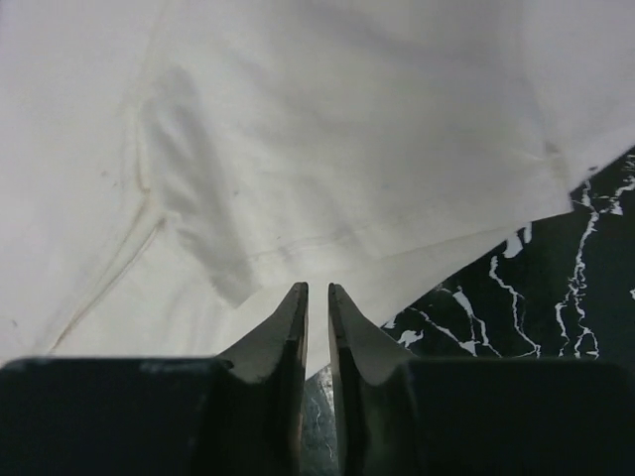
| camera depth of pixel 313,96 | 17.7cm |
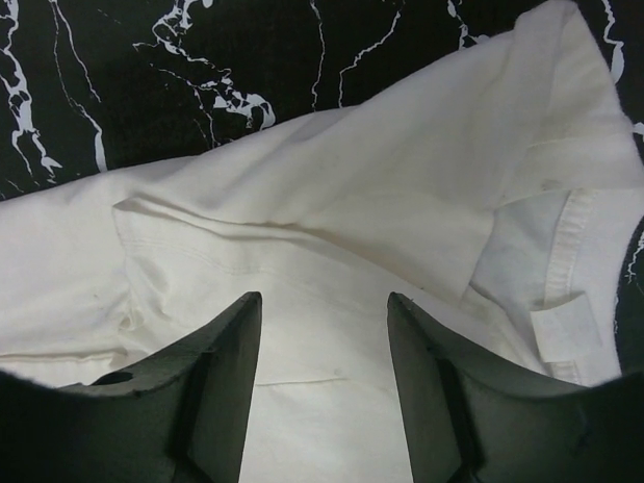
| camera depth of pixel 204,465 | 8.2cm |
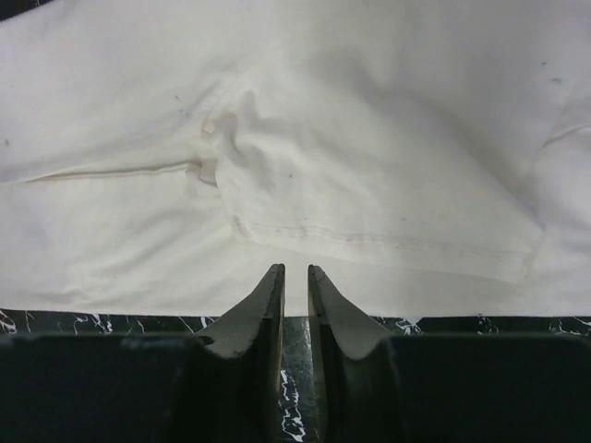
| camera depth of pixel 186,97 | 21.8cm |
